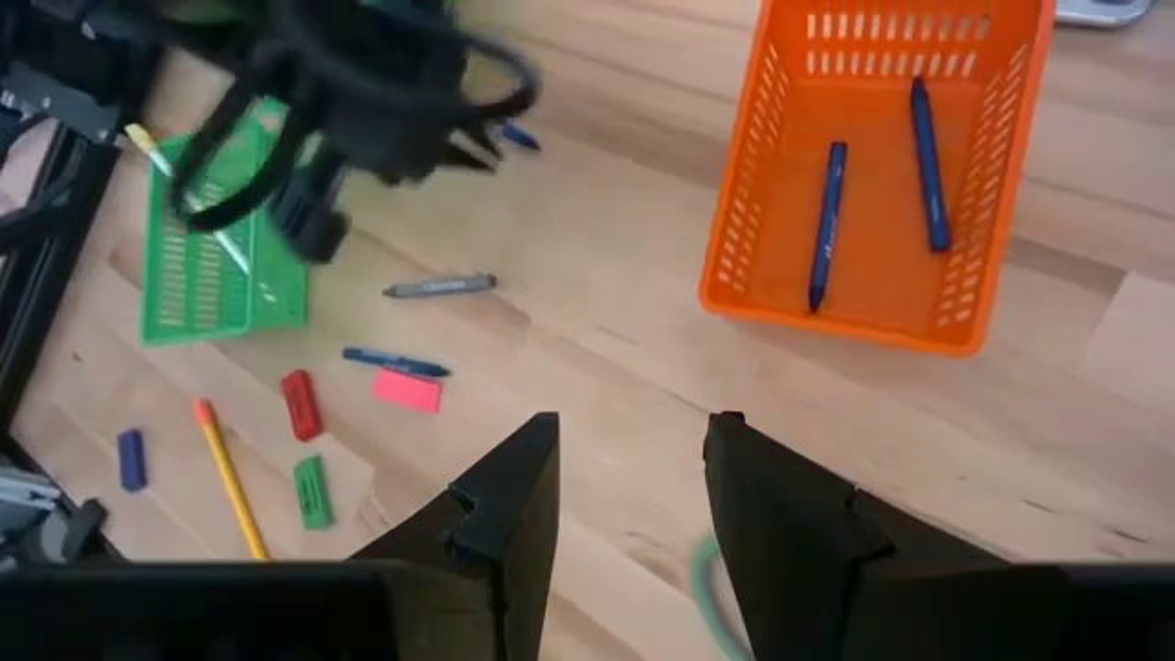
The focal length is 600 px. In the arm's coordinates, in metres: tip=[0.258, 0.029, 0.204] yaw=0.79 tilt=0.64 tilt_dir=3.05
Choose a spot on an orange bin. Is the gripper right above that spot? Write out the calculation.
Orange bin: pixel (841, 52)
Spot straight below the gripper: (784, 418)
Gap right in the image ≈ 0.036 m
Gap up in the image ≈ 0.179 m
Image right, in the arm's axes = (cos(yaw), sin(yaw)) = (cos(0.79), sin(0.79)) = (0.704, 0.710)
Image up, in the arm's axes = (-sin(yaw), cos(yaw)) = (-0.710, 0.704)
Move = gap right * image right + gap up * image up = 0.036 * (0.704, 0.710) + 0.179 * (-0.710, 0.704) = (-0.102, 0.152) m
New position = tip + move = (0.258, 0.029) + (-0.102, 0.152) = (0.156, 0.181) m
Distance to move = sqrt((-0.102)^2 + 0.152^2) = 0.183 m
Lined up (within 0.02 m)? 0.183 >= 0.02, so no
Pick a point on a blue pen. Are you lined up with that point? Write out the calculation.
Blue pen: pixel (920, 100)
Spot straight below the gripper: (784, 418)
Gap right in the image ≈ 0.070 m
Gap up in the image ≈ 0.155 m
Image right, in the arm's axes = (cos(yaw), sin(yaw)) = (cos(0.79), sin(0.79)) = (0.704, 0.710)
Image up, in the arm's axes = (-sin(yaw), cos(yaw)) = (-0.710, 0.704)
Move = gap right * image right + gap up * image up = 0.070 * (0.704, 0.710) + 0.155 * (-0.710, 0.704) = (-0.061, 0.159) m
New position = tip + move = (0.258, 0.029) + (-0.061, 0.159) = (0.197, 0.188) m
Distance to move = sqrt((-0.061)^2 + 0.159^2) = 0.170 m
Lined up (within 0.02 m)? 0.170 >= 0.02, so no
